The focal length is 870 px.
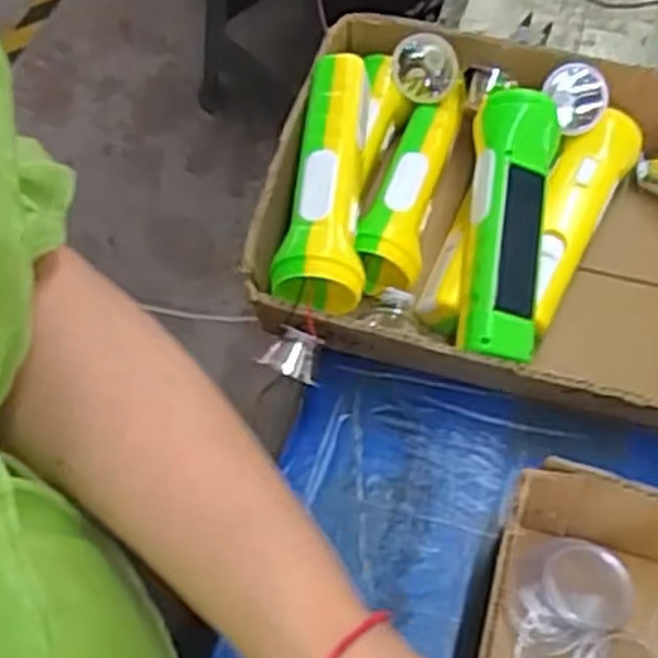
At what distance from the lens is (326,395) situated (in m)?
0.539

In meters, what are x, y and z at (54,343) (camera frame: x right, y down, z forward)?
(-0.097, 0.005, 0.317)

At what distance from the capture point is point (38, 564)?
0.860 ft

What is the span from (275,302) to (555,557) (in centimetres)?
20.7

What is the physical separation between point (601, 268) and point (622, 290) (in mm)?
21

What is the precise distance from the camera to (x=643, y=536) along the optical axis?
18.11 inches

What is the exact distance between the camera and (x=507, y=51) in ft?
1.886

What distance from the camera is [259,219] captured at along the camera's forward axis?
1.680 ft

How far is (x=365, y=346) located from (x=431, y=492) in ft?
0.308

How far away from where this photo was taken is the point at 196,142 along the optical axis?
1652 millimetres

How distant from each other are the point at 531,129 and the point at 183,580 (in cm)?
34.5

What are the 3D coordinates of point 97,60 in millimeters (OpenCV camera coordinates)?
(-466, -548, 1803)

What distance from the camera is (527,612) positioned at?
1.510 feet

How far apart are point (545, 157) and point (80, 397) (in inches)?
12.77

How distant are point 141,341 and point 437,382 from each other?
0.256 m

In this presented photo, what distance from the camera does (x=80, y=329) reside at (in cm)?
32.3

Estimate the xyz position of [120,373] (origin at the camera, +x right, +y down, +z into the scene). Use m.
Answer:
(-0.073, 0.015, 0.314)

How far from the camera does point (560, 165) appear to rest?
57.7 centimetres
